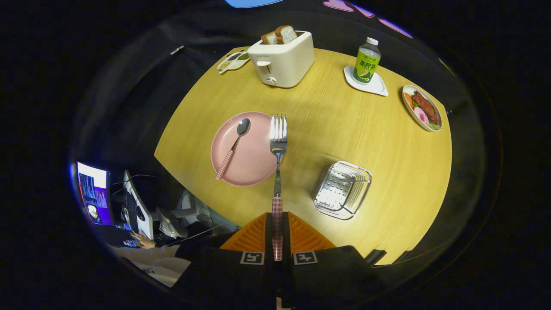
- Say which is nearer to the lens: the toaster at pixel 282,58 or the fork at pixel 278,142.
- the fork
- Say which is nearer to the lens: point 230,212 or point 329,203.
- point 329,203
- Say which is nearer to the lens: point 371,199 or the wooden table at pixel 327,129.
- point 371,199
- Say which is nearer to the lens: point 378,75 or point 181,130.
- point 378,75
- Say which is nearer to the lens: point 180,160 or point 345,113.
- point 345,113
- Let me check the distance from the wooden table at pixel 327,129 to the fork at pixel 278,142. No need to be exact.
- around 0.18 m
